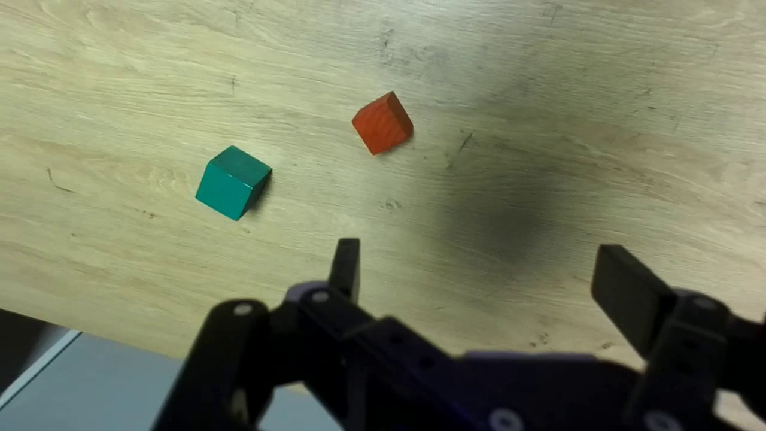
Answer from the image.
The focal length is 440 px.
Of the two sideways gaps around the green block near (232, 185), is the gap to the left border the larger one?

No.

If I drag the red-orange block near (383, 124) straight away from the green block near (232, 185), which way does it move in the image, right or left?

Right.

